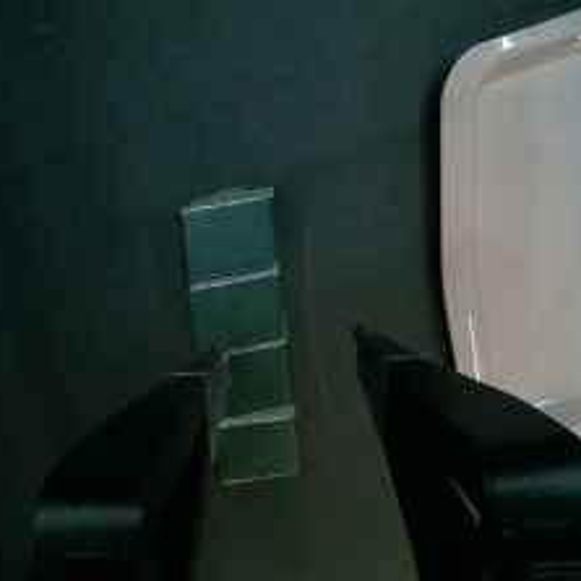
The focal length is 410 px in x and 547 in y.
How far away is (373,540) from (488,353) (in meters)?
0.10

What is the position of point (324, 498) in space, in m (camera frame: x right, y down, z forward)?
(0.018, 0.084, 0.220)

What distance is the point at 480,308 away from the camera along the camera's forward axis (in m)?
0.20

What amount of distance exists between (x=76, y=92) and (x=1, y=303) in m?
0.09

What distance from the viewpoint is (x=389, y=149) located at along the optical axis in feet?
0.61

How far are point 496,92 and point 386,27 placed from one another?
53mm

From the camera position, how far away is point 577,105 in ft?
0.60

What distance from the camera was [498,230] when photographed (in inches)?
7.64

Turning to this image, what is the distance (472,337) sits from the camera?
20.1cm

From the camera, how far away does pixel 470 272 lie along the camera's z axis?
0.19 m

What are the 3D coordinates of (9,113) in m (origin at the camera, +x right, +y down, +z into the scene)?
(-0.129, -0.061, 0.180)

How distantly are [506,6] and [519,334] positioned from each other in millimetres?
113

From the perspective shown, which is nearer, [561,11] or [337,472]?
[561,11]

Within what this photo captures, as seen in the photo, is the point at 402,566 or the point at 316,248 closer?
the point at 316,248

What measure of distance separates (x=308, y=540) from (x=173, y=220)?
14.8 cm

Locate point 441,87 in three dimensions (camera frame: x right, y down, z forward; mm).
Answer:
(67, -68, 182)

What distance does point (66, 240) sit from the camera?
19.2 centimetres

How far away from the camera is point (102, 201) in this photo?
189mm

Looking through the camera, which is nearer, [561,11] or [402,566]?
[561,11]

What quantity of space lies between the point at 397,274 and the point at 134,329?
0.13m

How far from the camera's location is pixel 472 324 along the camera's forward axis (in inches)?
7.87
